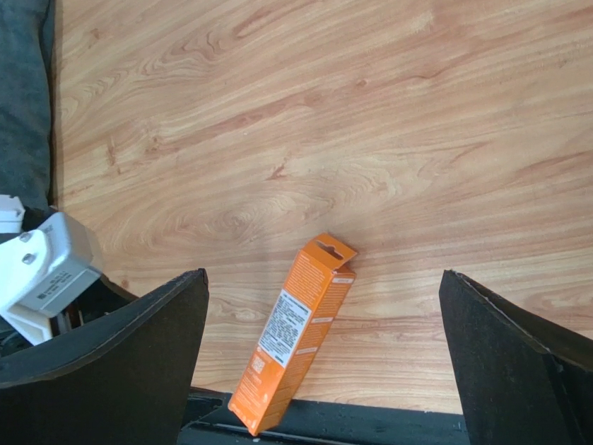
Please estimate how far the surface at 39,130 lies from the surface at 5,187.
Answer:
100 millimeters
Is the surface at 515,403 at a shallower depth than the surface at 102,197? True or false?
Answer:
true
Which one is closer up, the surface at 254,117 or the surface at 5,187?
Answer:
the surface at 254,117
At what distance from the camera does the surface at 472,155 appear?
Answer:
316 millimeters
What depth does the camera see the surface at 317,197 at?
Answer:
396 millimeters
